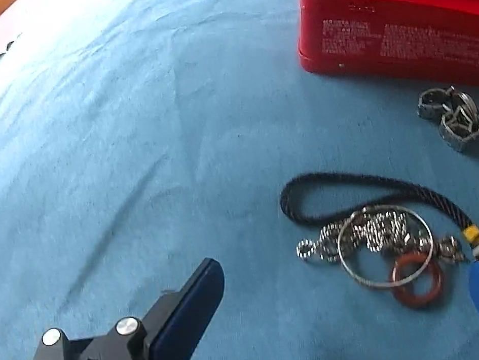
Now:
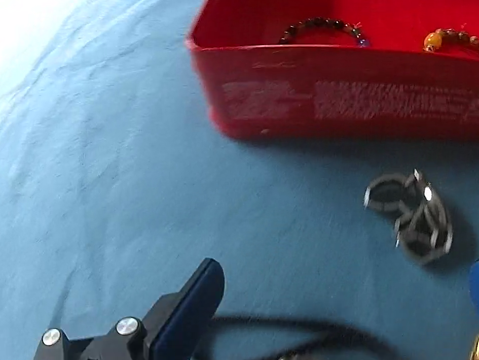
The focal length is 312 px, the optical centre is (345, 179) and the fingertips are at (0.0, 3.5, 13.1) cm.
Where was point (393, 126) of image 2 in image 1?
[431, 69]
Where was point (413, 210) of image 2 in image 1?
[453, 110]
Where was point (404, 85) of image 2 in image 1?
[440, 31]
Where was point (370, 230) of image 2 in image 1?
[423, 127]
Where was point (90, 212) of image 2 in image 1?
[186, 114]
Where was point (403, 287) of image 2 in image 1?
[452, 165]
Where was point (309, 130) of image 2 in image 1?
[372, 68]
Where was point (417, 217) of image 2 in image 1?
[456, 114]
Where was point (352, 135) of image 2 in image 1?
[402, 72]
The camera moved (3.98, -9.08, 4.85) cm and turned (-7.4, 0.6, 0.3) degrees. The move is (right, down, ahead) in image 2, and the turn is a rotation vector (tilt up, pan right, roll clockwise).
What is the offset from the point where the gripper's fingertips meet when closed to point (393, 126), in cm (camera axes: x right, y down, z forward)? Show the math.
Same point in image 1: (431, 69)
Lens distortion: too large to triangulate
Depth ~ 17.1 cm
Right of the camera = (x - centre x) * depth / focal length = (393 - 345) * 17.1 / 312 = 2.6 cm
Down from the camera = (y - centre y) * depth / focal length = (126 - 179) * 17.1 / 312 = -2.9 cm
Offset = (right, down, depth) - fingertips = (2.6, -2.9, 17.1) - (0.0, 3.5, 13.1) = (2.6, -6.4, 4.0) cm
If I closed now, would that point be between the fingertips? no
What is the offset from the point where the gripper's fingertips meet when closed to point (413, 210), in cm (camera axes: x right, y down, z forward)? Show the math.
Same point in image 1: (453, 110)
Lens distortion: small
Without the rotation = (453, 110) rotated by (7.4, -0.6, -0.3) degrees = (453, 66)
Disparity in y = 66 - 210 = -144 px
Pixels from centre = 66 - 179 = -113 px
Depth = (focal length * move down - pixels from centre * move ahead) / disparity = (312 * (-9.08) - (-113) * 4.85) / (-144) = (-2832.96 - (-548.05)) / (-144) = -2284.91 / (-144) = 15.9 cm
Right of the camera = (x - centre x) * depth / focal length = (413 - 345) * 15.9 / 312 = 3.5 cm
Down from the camera = (y - centre y) * depth / focal length = (210 - 179) * 15.9 / 312 = 1.6 cm
Offset = (right, down, depth) - fingertips = (3.5, 1.6, 15.9) - (0.0, 3.5, 13.1) = (3.5, -1.9, 2.8) cm
If I closed now, would that point be between the fingertips? no
